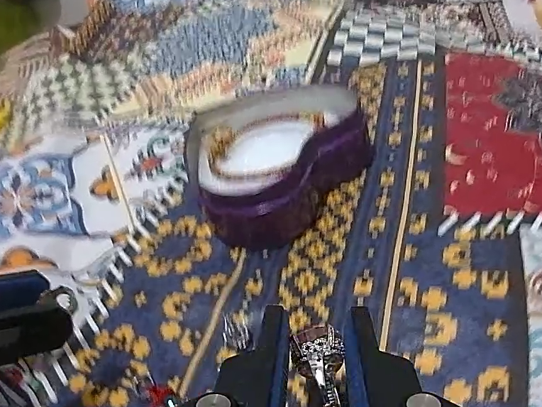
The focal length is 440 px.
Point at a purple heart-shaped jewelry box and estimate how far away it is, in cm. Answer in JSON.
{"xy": [257, 213], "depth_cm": 19.0}
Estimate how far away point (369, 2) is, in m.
0.616
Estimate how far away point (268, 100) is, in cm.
25.4
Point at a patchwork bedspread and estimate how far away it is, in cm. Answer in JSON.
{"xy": [518, 248], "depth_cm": 16.7}
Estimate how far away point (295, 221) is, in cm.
20.0
